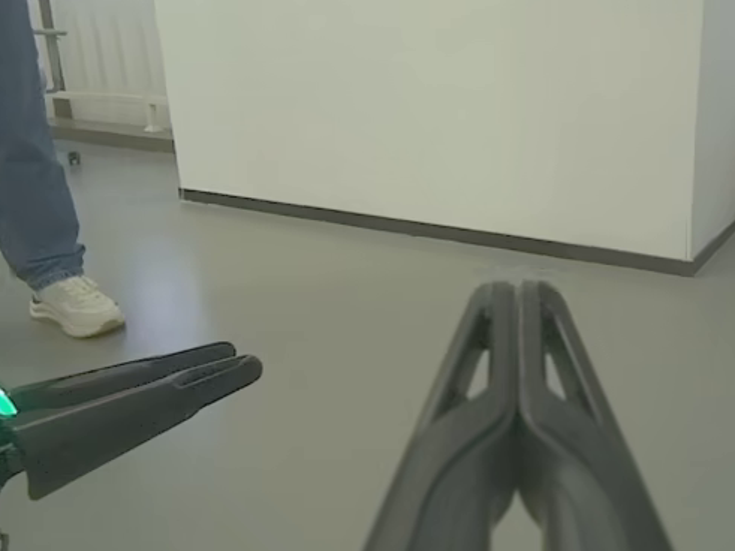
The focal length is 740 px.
Between the surface at <610, 205> and the surface at <671, 491>, the greater distance from the camera belongs to the surface at <610, 205>.
Looking through the camera, the surface at <711, 162> is about 1.75 m away.
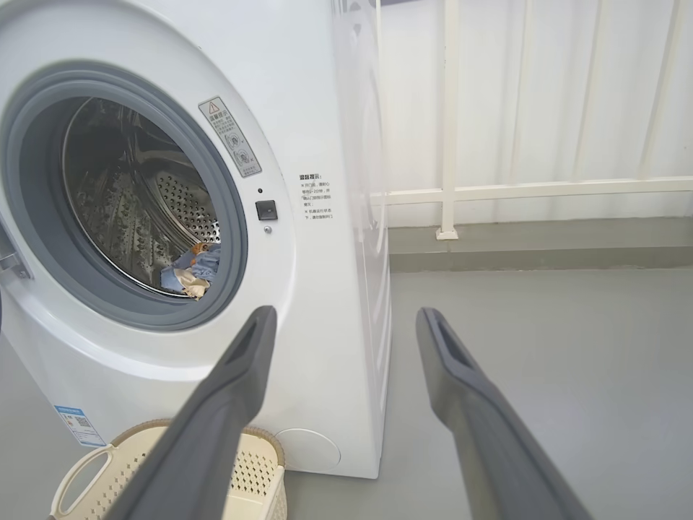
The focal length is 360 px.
Between the surface at <281, 61> and the surface at <425, 98>, the greater distance from the camera belongs to the surface at <425, 98>.
Looking through the camera, the surface at <279, 94> is about 0.31 m away.
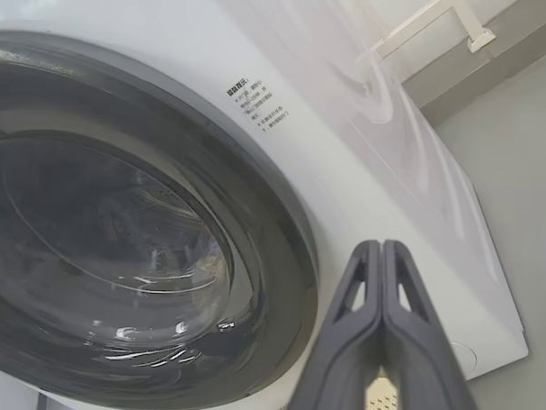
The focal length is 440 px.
Between the surface at <189, 51> and the surface at <276, 346>, the greater distance from the camera belongs to the surface at <276, 346>.
Looking through the camera, the surface at <169, 161> is about 0.38 m away.
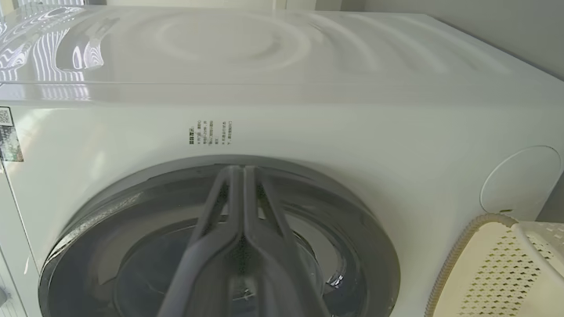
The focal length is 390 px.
Between the surface at <369, 42> and the surface at <47, 308>, the greater distance from the camera belongs to the surface at <369, 42>.
Looking through the camera, the surface at <373, 197> is about 0.48 m away.
